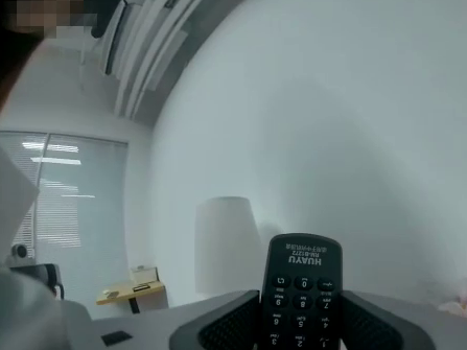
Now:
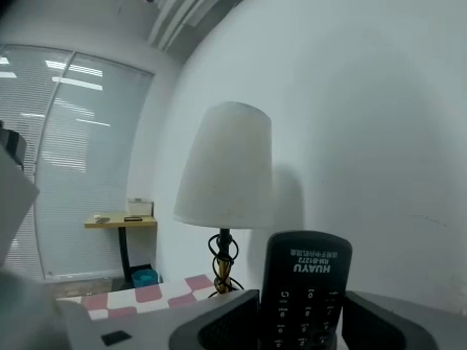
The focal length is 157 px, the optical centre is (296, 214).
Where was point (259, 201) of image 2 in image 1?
[254, 264]
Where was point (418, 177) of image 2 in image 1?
[365, 212]
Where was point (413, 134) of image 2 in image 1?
[354, 178]
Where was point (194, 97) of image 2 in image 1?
[171, 165]
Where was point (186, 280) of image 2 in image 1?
hidden
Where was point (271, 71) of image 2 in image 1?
[233, 140]
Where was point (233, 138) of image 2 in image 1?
[222, 226]
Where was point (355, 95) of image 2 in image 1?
[304, 155]
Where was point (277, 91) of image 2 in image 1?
[243, 159]
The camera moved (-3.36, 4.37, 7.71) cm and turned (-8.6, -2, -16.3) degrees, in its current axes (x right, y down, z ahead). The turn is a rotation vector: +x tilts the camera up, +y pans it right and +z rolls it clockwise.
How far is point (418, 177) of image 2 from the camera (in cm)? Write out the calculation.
Match in image 1: (365, 212)
Lens distortion: too large to triangulate
Estimated depth ≈ 18.0 cm
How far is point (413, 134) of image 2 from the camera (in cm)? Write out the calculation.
Match in image 1: (354, 178)
Lens distortion: too large to triangulate
Estimated depth ≈ 18.0 cm
